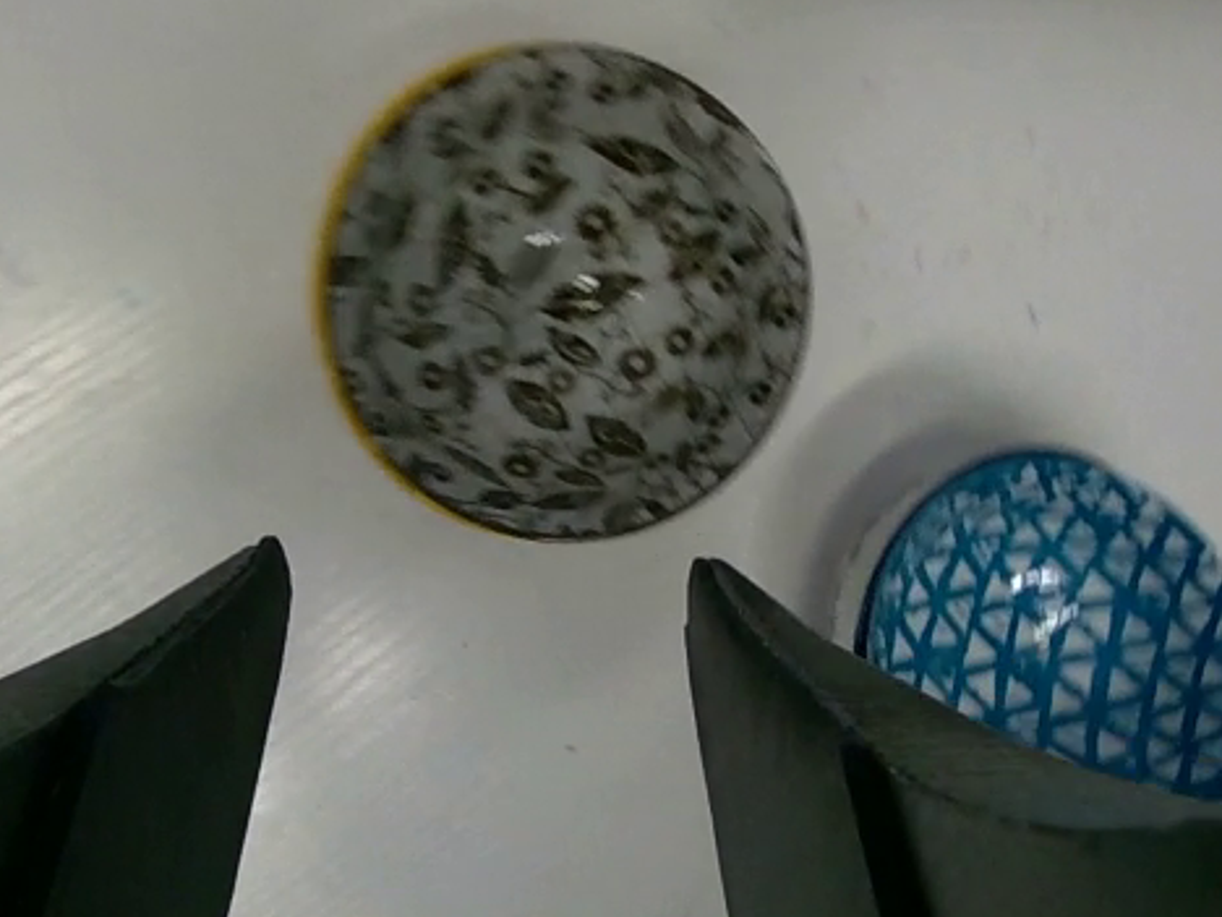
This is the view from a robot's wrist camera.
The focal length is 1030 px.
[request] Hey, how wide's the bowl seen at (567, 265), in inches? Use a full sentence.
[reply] Width-wise, the bowl seen at (567, 265) comes in at 4.6 inches.
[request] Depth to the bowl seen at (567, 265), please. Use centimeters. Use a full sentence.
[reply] Seen from the camera, the bowl seen at (567, 265) lies at a depth of 28.8 centimeters.
